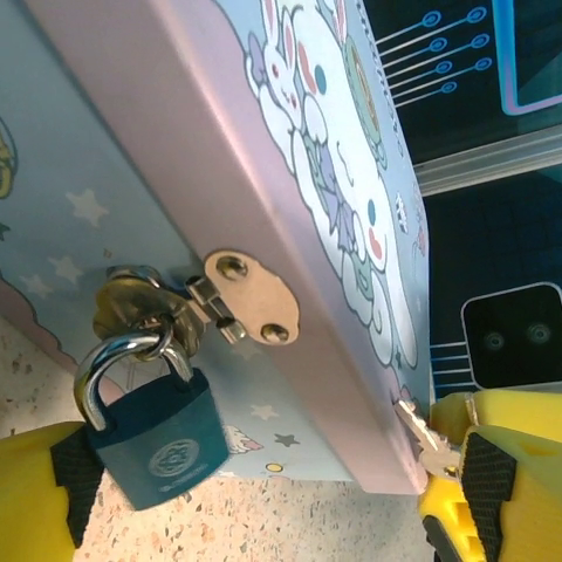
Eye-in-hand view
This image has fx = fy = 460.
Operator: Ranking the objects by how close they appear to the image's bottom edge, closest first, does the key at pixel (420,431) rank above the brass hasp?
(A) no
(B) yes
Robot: B
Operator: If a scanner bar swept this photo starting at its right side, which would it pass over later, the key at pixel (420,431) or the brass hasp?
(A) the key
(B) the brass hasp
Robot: B
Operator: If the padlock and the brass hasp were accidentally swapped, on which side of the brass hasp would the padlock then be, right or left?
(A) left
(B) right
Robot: B
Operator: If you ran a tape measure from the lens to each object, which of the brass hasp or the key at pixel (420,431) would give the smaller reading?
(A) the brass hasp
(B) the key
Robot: A
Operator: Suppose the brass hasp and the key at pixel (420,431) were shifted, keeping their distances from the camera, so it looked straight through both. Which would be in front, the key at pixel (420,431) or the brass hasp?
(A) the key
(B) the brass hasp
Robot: B
